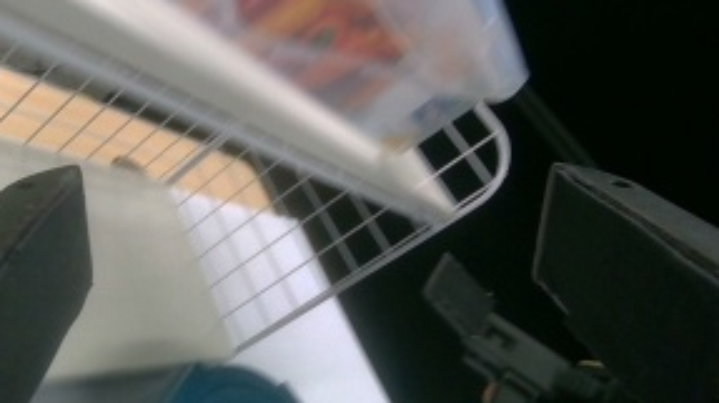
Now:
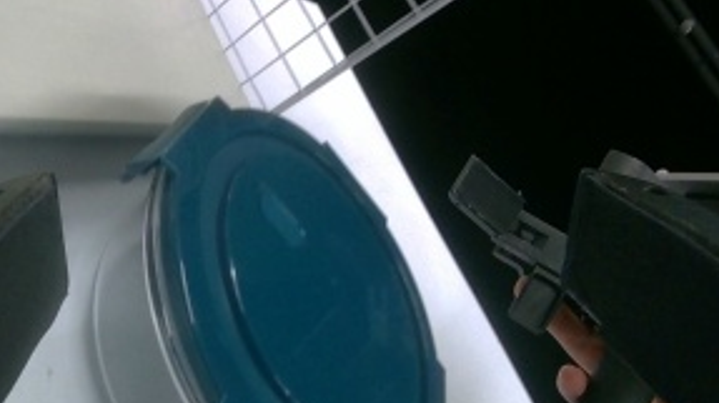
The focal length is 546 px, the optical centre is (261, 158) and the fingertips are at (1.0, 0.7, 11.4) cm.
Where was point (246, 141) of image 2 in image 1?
[220, 393]
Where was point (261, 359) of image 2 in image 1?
out of view
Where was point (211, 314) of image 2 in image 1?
out of view
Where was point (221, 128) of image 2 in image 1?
[200, 387]
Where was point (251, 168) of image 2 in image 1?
out of view
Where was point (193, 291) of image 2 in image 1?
out of view
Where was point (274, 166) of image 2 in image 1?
out of view
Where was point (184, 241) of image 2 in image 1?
out of view
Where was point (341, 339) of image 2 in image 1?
out of view
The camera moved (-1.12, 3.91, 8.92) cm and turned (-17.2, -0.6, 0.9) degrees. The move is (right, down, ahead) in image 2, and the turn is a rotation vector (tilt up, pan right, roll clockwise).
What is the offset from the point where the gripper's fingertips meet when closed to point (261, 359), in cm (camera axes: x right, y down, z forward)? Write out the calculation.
Match in image 1: out of view, so can't triangulate
Estimated depth ~ 14.9 cm
Right of the camera = (x - centre x) * depth / focal length = (261 - 261) * 14.9 / 546 = 0.0 cm
Down from the camera = (y - centre y) * depth / focal length = (359 - 158) * 14.9 / 546 = 5.5 cm
Offset = (right, down, depth) - fingertips = (0.0, 5.5, 14.9) - (1.0, 0.7, 11.4) = (-1.0, 4.8, 3.5) cm
Would closing now pinch that exact spot? no
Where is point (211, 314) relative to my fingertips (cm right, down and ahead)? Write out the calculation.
Match in image 1: out of view, so can't triangulate
Estimated depth ~ 14.3 cm
Right of the camera = (x - centre x) * depth / focal length = (211 - 261) * 14.3 / 546 = -1.3 cm
Down from the camera = (y - centre y) * depth / focal length = (314 - 158) * 14.3 / 546 = 4.1 cm
Offset = (right, down, depth) - fingertips = (-1.3, 4.1, 14.3) - (1.0, 0.7, 11.4) = (-2.3, 3.4, 2.9) cm
Would closing now pinch that exact spot? no
